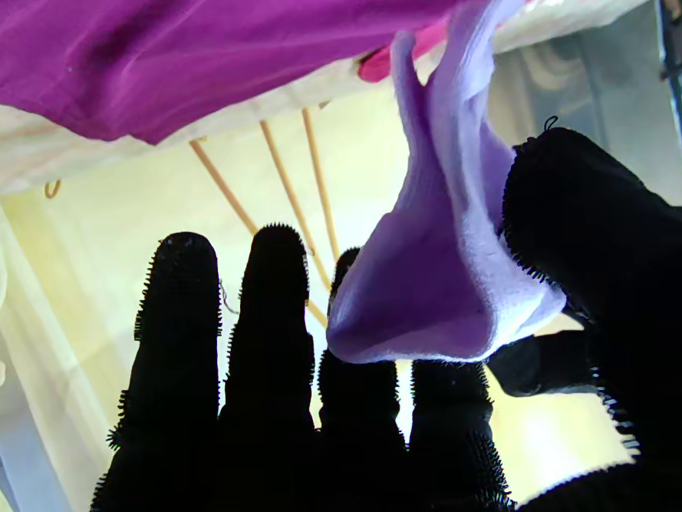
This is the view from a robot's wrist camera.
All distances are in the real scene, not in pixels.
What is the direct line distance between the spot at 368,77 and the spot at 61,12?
about 35.6 centimetres

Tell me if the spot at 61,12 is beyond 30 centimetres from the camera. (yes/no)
no

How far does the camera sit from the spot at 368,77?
about 50.2 centimetres

